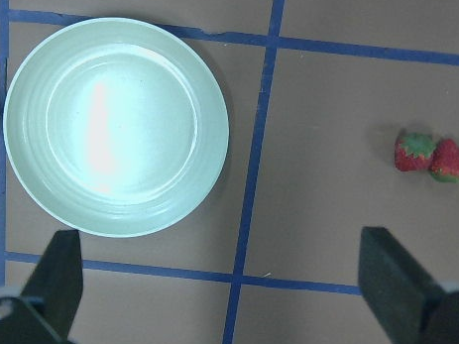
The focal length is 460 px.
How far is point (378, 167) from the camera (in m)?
0.437
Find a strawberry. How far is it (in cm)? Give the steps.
Location: (414, 148)
Edge pixels: (415, 133), (415, 170)
Size in the image = 170 - 133 = 37 px
Real size ≈ 3.2 cm
Distance = focal length · real size / size in the image = 460 · 3.2 / 37 = 39.8 cm
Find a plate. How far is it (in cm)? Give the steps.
Location: (115, 123)
Edge pixels: (3, 127), (228, 127)
Size in the image = 228 - 3 = 225 px
Real size ≈ 19.6 cm
Distance = focal length · real size / size in the image = 460 · 19.6 / 225 = 40.1 cm
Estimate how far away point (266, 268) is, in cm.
46.5
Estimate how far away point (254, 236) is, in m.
0.457
